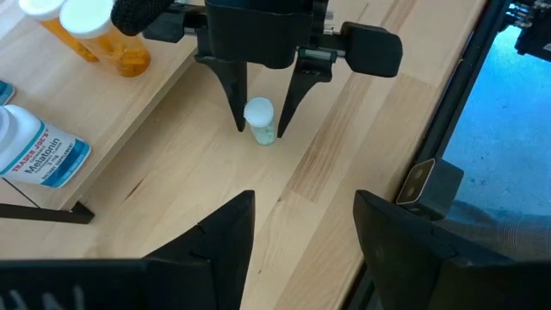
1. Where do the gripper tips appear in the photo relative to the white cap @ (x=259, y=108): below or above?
below
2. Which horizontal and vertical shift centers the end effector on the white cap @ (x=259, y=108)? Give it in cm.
left by 2.7, then up by 1.2
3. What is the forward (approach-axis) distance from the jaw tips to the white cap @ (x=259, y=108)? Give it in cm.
14.9
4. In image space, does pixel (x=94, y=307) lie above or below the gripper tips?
below
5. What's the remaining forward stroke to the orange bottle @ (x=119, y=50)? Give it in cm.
16.8
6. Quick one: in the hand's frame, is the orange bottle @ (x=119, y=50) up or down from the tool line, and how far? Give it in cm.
up by 6.1
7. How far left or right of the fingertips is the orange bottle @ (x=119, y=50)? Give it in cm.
left by 15.3
